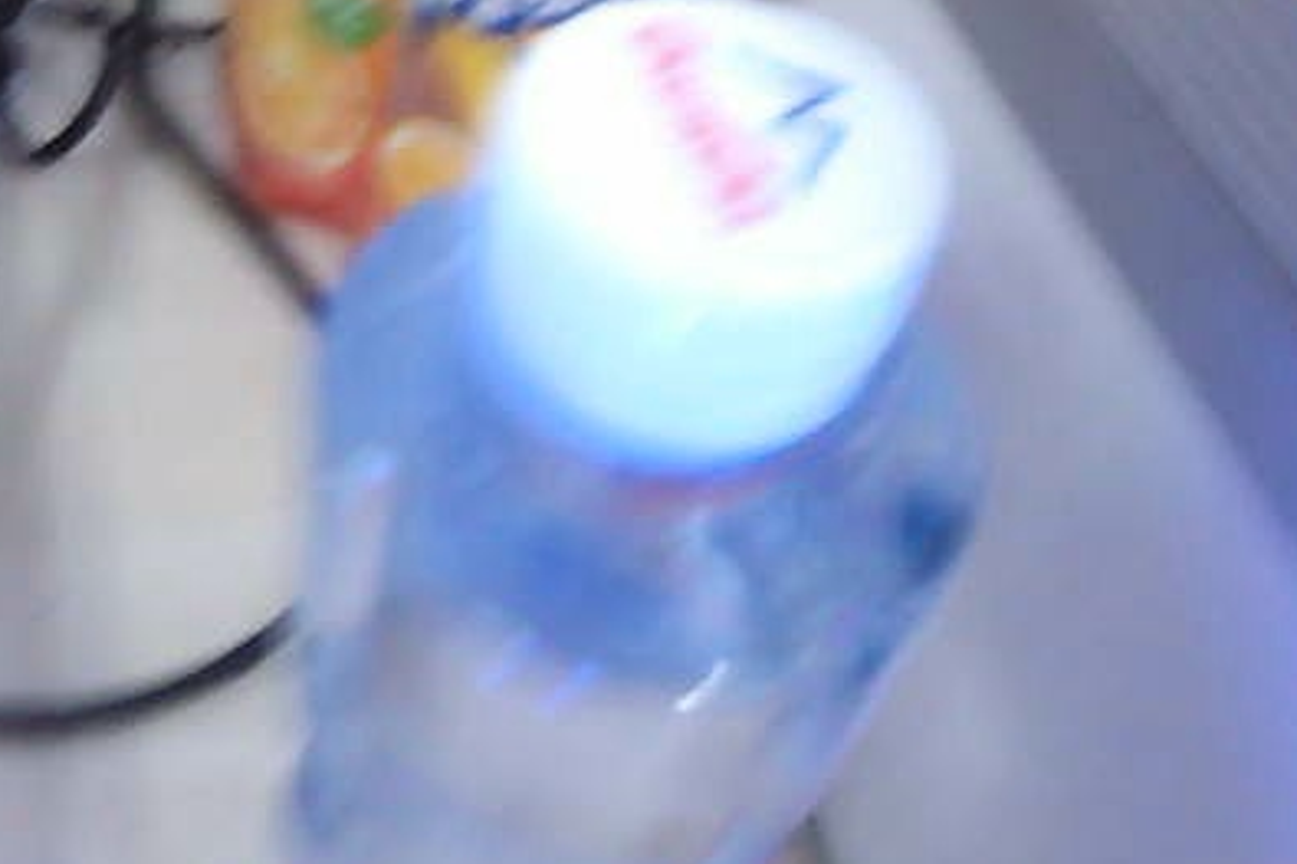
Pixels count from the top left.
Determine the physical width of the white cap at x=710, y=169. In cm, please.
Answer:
3.1 cm
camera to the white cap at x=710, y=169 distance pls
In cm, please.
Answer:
10.3 cm
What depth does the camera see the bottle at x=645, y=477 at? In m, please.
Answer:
0.110 m
